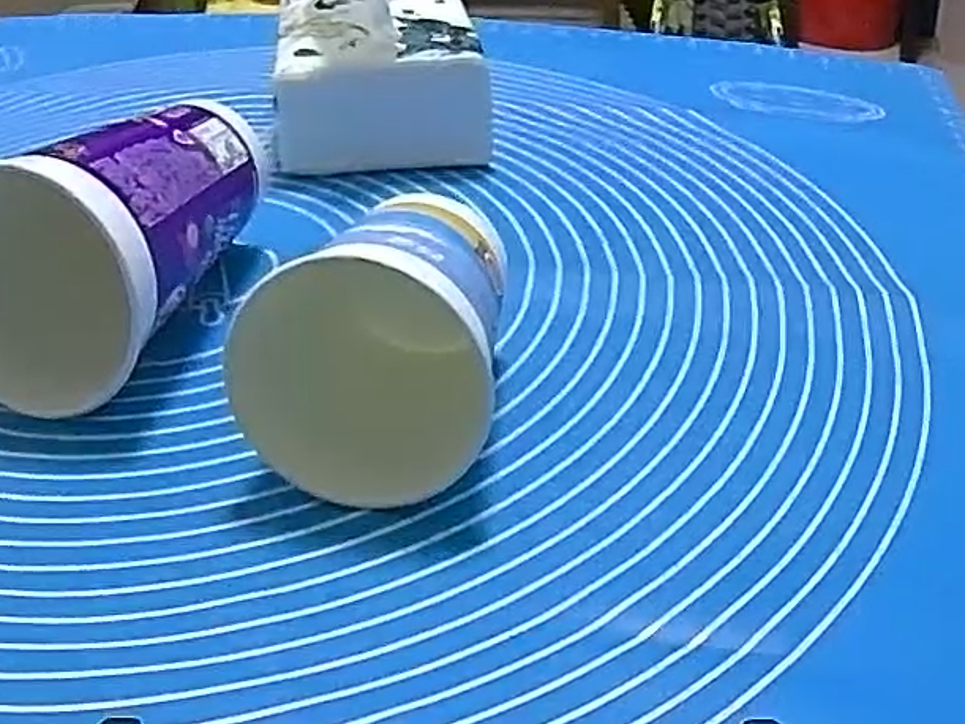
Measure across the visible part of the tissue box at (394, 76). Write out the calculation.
Physical size ≈ 8.7 cm
Edge pixels: (272, 85), (486, 70)
Apparent size = √((486 − 272)² + (85 − 70)²) = 215 px
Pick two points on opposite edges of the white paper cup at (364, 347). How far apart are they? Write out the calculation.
Physical size ≈ 6.6 cm
Edge pixels: (229, 334), (493, 360)
Apparent size = √((493 − 229)² + (360 − 334)²) = 265 px
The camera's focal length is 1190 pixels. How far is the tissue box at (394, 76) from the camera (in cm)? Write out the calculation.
Distance = focal length × physical size / apparent size = 1190 × 8.7 / 215 = 48.2 cm
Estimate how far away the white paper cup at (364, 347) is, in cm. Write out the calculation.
Distance = focal length × physical size / apparent size = 1190 × 6.6 / 265 = 29.6 cm
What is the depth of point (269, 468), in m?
0.32
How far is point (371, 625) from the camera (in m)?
0.27
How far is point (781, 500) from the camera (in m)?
0.31
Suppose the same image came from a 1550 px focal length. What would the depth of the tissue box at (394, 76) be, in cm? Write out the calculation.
Distance = focal length × physical size / apparent size = 1550 × 8.7 / 215 = 62.7 cm
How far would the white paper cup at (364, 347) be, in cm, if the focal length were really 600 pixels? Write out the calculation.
Distance = focal length × physical size / apparent size = 600 × 6.6 / 265 = 14.9 cm
